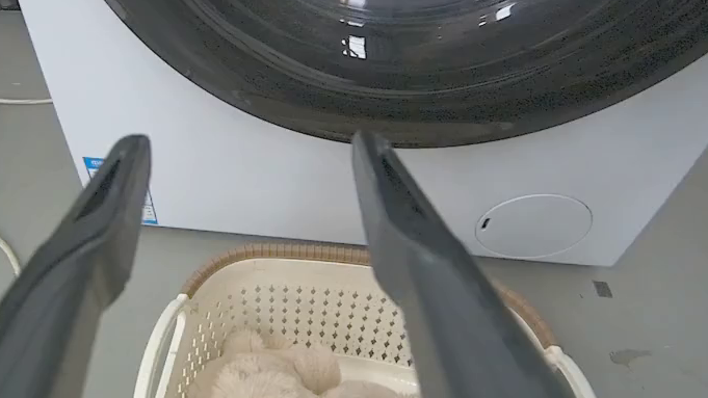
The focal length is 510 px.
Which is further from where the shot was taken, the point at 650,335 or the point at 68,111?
the point at 650,335

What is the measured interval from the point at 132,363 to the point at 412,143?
359mm

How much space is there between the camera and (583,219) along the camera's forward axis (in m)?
0.573

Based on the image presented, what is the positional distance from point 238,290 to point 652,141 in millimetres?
391

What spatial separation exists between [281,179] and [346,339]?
16.7cm

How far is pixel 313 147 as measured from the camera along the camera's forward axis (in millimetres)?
491

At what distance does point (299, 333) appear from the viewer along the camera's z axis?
20.22 inches

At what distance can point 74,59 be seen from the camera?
1.338 ft

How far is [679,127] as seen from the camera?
1.565 ft

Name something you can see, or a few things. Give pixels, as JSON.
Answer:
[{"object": "white machine", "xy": [145, 123]}]

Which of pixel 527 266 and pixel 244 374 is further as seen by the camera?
pixel 527 266

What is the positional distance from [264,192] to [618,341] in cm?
41.0

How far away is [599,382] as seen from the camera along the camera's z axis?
0.583 metres

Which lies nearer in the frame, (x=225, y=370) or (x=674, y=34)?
(x=674, y=34)

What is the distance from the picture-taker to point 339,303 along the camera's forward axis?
0.495m

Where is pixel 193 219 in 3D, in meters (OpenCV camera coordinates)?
(-0.187, 0.027, 0.581)

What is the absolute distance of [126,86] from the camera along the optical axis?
16.99 inches

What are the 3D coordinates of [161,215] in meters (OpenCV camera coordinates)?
(-0.225, 0.022, 0.577)
